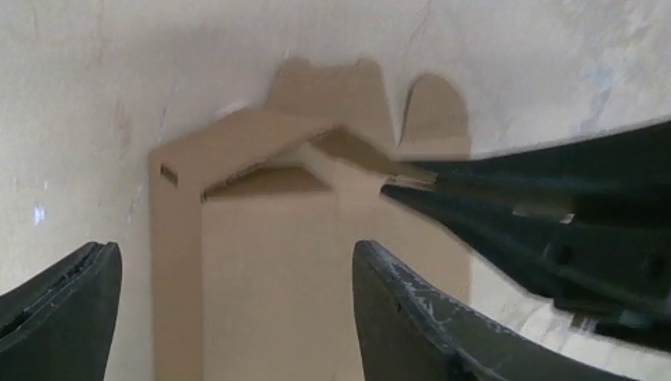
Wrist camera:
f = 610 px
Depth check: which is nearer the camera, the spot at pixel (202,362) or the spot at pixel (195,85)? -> spot at pixel (202,362)
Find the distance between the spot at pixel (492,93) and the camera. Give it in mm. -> 369
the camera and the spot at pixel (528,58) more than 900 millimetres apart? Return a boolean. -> False
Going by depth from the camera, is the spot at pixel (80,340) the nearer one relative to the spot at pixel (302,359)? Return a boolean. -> True
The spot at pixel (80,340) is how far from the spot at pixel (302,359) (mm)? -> 118
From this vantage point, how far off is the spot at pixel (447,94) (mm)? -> 353
